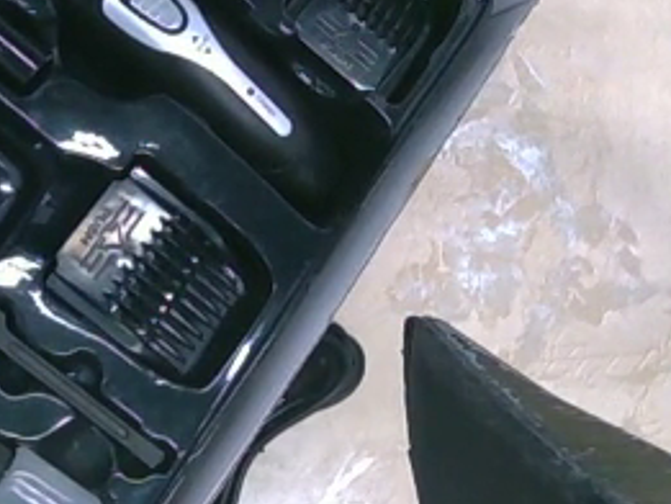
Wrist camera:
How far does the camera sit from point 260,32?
326 mm

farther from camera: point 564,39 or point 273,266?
Point 564,39

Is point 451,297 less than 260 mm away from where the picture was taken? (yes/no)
No

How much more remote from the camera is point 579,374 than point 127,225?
138 mm

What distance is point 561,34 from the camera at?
445 mm

